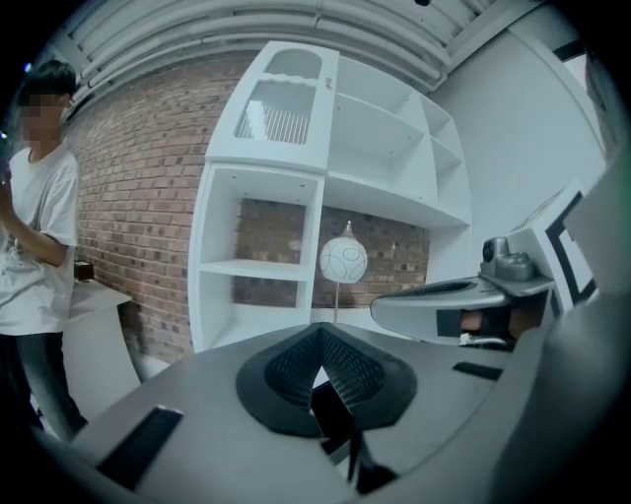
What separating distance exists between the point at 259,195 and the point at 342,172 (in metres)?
0.365

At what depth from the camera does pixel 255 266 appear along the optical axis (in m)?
0.394

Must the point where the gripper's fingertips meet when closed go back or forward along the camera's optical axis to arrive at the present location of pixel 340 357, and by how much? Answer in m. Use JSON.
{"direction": "back", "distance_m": 0.033}

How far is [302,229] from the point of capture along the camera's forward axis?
2.108 ft

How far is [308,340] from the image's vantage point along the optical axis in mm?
88

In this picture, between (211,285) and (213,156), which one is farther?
(211,285)

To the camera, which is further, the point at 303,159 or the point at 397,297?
the point at 303,159

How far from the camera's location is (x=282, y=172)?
12.92 inches

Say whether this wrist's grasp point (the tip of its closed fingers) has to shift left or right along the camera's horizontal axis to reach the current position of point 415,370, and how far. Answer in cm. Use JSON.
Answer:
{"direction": "right", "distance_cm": 2.9}

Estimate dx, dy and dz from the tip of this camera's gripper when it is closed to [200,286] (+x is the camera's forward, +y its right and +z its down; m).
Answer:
(0.184, -0.284, 0.038)

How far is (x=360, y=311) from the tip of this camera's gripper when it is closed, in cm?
59.1

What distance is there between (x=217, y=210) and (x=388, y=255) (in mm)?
764

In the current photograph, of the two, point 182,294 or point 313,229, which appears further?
point 182,294

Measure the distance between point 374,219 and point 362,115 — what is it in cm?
46.4

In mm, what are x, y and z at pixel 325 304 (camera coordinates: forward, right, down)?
(669, 39, 263)

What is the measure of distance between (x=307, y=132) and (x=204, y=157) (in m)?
0.576

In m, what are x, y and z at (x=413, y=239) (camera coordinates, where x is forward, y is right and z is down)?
(0.775, 0.555, -0.051)

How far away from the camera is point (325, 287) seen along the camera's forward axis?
0.669 m

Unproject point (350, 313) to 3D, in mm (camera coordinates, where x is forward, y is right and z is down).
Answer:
(611, 144, 284)

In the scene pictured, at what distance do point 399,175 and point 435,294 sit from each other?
69.0cm

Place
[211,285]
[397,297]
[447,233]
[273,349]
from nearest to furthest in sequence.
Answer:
[273,349]
[397,297]
[211,285]
[447,233]

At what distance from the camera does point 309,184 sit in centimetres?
37.3

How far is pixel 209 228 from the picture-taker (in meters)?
0.320

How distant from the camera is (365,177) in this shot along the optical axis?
24.77 inches

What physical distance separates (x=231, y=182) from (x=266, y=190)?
4.29 inches

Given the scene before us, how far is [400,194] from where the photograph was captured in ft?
1.301

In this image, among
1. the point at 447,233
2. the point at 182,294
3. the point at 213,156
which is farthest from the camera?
the point at 447,233
